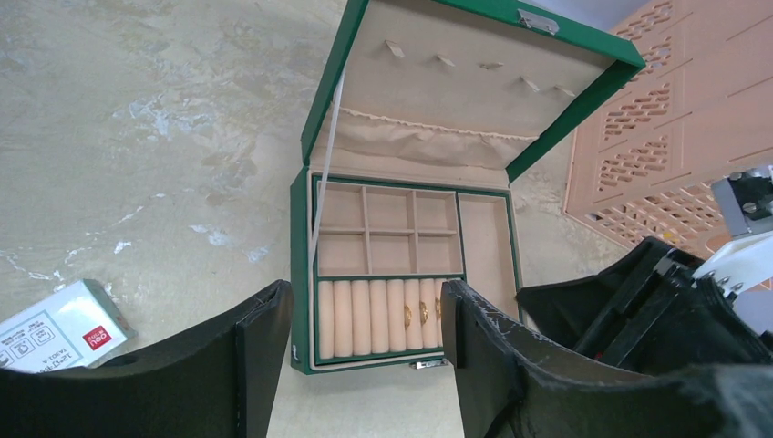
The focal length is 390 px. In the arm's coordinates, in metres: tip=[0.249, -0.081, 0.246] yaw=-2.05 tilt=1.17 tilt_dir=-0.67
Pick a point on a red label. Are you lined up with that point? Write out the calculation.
Red label: at (97, 337)
Going straight down, the gripper lands at: (275, 319)
Offset right in the image: about -0.124 m
Offset up in the image: about -0.017 m
Image right, in the arm's axes = (cos(yaw), sin(yaw)) = (cos(-2.05), sin(-2.05)) = (-0.461, -0.887)
Image up, in the arm's axes = (-sin(yaw), cos(yaw)) = (0.887, -0.461)
Move = offset right * image right + offset up * image up = -0.124 * (-0.461, -0.887) + (-0.017) * (0.887, -0.461) = (0.042, 0.118) m
Goal = tip + move = (0.249, -0.081) + (0.042, 0.118) = (0.291, 0.037) m
Distance to move = sqrt(0.042^2 + 0.118^2) = 0.125 m
Lined up (within 0.02 m)? 0.125 >= 0.02, so no
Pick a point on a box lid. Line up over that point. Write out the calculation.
Box lid: at (479, 75)
Going straight down, the gripper lands at: (275, 319)
Offset right in the image: about 0.111 m
Offset up in the image: about 0.177 m
Image right, in the arm's axes = (cos(yaw), sin(yaw)) = (cos(-2.05), sin(-2.05)) = (-0.461, -0.887)
Image up, in the arm's axes = (-sin(yaw), cos(yaw)) = (0.887, -0.461)
Move = offset right * image right + offset up * image up = 0.111 * (-0.461, -0.887) + 0.177 * (0.887, -0.461) = (0.106, -0.180) m
Goal = tip + move = (0.249, -0.081) + (0.106, -0.180) = (0.355, -0.261) m
Distance to move = sqrt(0.106^2 + (-0.180)^2) = 0.209 m
Lined up already (within 0.02 m)? 0.209 >= 0.02, so no
